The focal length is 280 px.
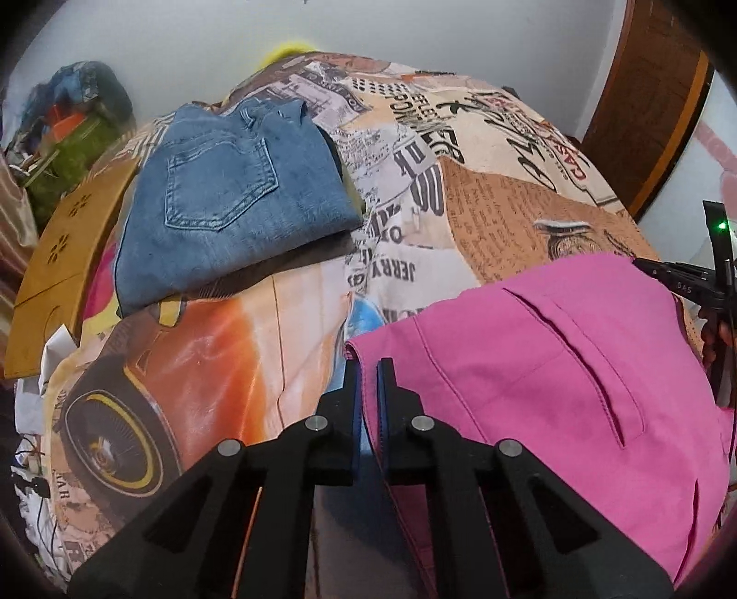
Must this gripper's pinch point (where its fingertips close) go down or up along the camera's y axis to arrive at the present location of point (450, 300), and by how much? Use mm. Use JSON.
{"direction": "up", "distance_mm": 33}

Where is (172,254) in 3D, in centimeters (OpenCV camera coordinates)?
(-15.5, -3.4, 18.2)

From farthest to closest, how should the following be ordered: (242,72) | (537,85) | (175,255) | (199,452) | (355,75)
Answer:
(537,85) → (242,72) → (355,75) → (175,255) → (199,452)

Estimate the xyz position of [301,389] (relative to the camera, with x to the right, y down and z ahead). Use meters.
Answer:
(-0.039, 0.053, 0.153)

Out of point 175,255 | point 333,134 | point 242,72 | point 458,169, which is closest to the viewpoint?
point 175,255

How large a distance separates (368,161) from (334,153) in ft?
0.199

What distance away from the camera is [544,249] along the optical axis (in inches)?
8.60

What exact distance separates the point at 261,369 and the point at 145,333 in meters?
0.113

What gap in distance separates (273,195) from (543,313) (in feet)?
0.675

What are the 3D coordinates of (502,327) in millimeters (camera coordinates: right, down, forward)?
(72, 17, 141)

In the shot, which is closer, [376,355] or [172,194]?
[376,355]

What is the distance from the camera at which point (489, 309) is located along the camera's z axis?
0.147 m

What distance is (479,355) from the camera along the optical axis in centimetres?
12.8

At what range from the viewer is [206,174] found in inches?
8.09

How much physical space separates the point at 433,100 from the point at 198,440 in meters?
0.565

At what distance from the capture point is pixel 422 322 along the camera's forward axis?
14.0cm

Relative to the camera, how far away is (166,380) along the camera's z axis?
0.141m

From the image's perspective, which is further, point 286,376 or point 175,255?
point 175,255

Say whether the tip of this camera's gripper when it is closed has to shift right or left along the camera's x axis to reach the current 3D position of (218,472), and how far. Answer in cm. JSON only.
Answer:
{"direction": "left", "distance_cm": 3.9}

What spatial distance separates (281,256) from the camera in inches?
8.52

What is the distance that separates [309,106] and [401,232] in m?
0.380

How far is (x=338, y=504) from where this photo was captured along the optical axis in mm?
96

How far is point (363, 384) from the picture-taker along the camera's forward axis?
0.378 ft

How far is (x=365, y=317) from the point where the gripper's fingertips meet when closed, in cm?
3.0

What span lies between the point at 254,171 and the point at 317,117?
26.1cm

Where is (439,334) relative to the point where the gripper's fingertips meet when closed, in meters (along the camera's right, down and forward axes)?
(0.035, -0.016, 0.005)

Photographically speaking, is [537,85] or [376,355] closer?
[376,355]
